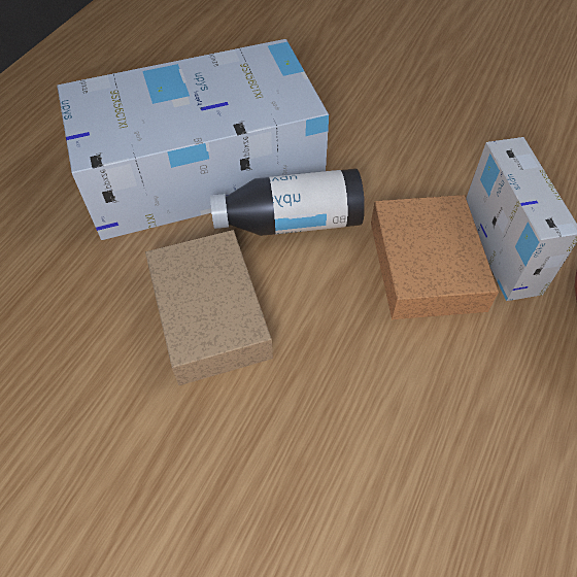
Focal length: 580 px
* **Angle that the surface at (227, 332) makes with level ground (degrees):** 0°
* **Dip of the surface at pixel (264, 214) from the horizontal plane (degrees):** 58°
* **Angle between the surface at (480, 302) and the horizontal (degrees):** 90°
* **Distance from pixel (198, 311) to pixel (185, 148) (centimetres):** 13.8 cm
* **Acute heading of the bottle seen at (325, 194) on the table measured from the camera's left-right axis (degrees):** 7°
